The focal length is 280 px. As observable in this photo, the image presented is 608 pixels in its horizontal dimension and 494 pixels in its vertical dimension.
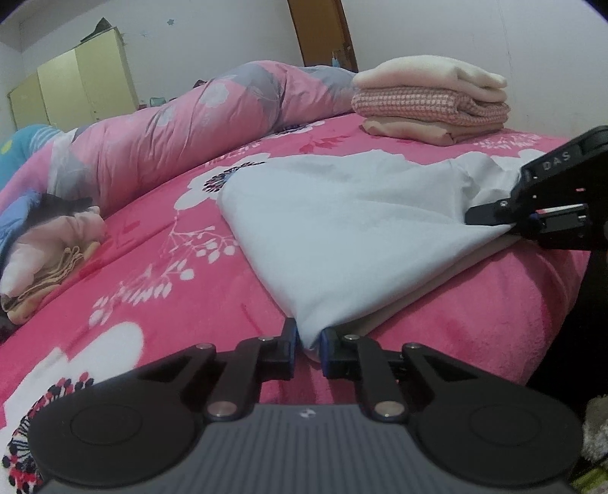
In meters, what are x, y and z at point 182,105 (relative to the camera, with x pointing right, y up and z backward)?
(-0.337, 0.415, -0.632)

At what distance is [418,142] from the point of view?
1.592 feet

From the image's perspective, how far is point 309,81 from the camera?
84.7cm

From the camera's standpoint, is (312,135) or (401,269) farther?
(312,135)

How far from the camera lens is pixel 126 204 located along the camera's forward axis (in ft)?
1.970

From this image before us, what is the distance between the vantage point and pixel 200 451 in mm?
45

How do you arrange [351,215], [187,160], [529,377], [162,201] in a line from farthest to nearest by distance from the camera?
[187,160] > [162,201] > [351,215] > [529,377]

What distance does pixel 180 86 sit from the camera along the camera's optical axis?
200.7 cm

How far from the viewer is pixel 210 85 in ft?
2.254

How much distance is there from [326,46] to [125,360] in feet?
8.380

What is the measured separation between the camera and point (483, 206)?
180 mm

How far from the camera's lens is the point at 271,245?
19.7 centimetres

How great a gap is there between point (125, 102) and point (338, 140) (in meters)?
1.965

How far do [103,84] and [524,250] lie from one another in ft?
8.136

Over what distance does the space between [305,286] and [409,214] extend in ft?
0.305

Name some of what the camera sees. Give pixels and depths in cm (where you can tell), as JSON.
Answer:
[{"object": "pink floral blanket", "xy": [152, 273], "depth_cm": 27.9}, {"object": "yellow wardrobe", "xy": [76, 87]}, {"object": "rolled pink quilt", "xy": [170, 136], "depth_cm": 60.5}]

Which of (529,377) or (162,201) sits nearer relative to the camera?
(529,377)

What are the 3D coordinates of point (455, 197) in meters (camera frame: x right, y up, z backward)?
(0.115, 0.048, -0.192)
